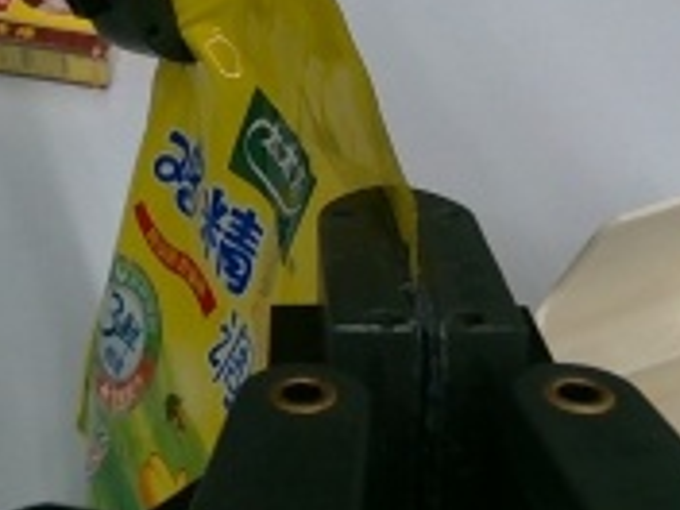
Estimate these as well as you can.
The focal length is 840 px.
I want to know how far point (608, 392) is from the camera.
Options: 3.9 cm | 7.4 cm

7.4 cm

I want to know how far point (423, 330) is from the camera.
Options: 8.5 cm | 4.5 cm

8.5 cm

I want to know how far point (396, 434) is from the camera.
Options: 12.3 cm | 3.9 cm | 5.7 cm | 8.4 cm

8.4 cm

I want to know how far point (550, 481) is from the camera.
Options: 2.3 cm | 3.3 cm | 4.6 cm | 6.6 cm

6.6 cm

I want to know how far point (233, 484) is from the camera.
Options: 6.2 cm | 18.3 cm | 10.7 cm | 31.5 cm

6.2 cm

